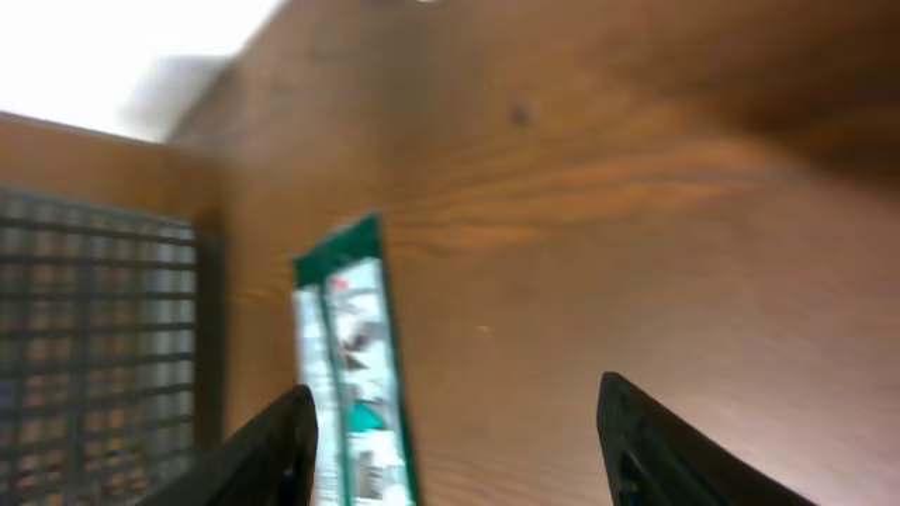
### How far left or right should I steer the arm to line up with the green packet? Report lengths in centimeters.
8.2 centimetres left to line up with the green packet.

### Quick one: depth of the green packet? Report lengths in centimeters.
37.6 centimetres from the camera.

